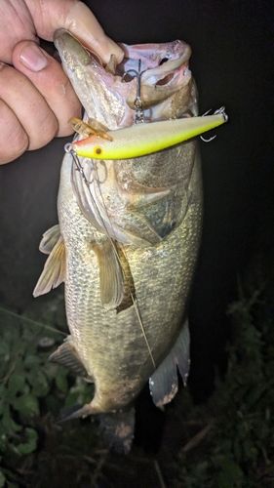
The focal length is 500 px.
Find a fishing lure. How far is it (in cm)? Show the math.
Position in the image: (145, 137)
Endpoints: (67, 150), (227, 119)
Apparent size = √((227 - 67)² + (150 - 119)²) = 163 px
Physical size ≈ 11.5 cm
Distance = focal length · physical size / apparent size = 500 · 11.5 / 163 = 35.3 cm
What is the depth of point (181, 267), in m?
0.51
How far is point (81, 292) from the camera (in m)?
0.50
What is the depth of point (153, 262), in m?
0.49
